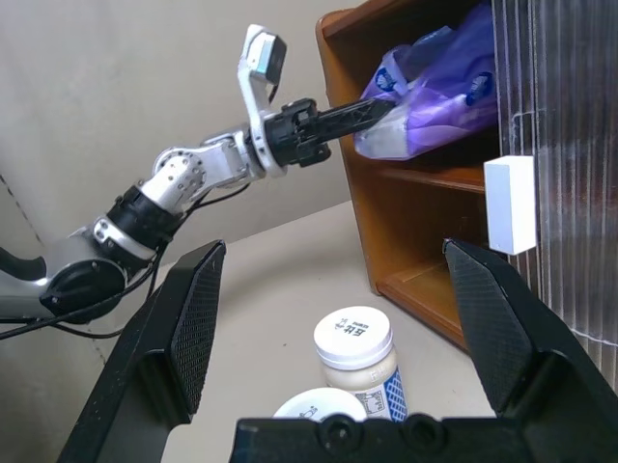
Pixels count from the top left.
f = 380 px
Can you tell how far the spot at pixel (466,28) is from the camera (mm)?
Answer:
251 mm
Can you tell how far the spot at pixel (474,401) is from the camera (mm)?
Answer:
280 mm
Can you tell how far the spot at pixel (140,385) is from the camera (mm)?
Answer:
66 mm
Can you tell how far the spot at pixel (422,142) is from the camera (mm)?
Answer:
288 mm
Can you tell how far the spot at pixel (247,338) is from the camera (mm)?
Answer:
423 mm
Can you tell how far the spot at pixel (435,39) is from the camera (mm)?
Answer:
277 mm
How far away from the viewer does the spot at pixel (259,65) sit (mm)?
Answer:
345 mm
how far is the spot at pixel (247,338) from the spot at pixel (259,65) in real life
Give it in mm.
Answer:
283 mm
